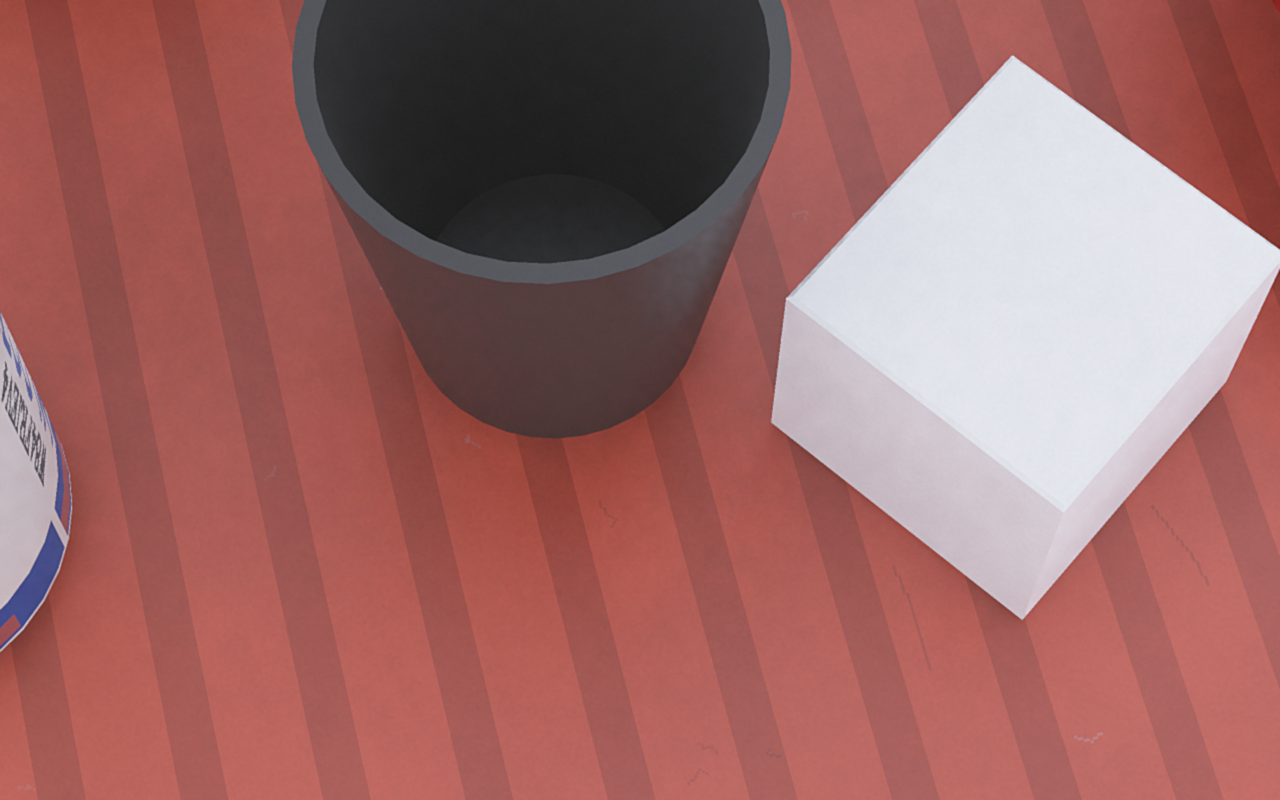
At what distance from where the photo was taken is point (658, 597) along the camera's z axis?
46.6 centimetres

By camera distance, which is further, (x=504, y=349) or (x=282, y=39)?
(x=282, y=39)

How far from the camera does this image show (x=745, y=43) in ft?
1.397

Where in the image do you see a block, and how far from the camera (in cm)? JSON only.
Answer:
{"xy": [1017, 333], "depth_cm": 43.1}

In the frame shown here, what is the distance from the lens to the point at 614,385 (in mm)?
453

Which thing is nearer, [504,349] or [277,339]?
[504,349]

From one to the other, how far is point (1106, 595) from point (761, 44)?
4.32 inches

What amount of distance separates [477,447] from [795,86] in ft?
0.276

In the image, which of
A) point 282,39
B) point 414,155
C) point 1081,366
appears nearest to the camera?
point 1081,366

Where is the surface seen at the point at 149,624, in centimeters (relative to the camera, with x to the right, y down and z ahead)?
(-7.6, 3.5, 46.4)

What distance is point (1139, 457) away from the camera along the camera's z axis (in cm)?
45.2

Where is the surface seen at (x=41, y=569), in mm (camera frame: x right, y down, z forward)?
(-91, 26, 452)

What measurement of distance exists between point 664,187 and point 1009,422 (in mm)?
81

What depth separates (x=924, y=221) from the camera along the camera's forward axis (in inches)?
17.24

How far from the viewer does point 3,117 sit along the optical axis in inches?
19.62

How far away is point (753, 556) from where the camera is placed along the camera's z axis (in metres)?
0.469

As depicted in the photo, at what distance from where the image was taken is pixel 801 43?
1.656 ft

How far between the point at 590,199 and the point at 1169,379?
108 millimetres
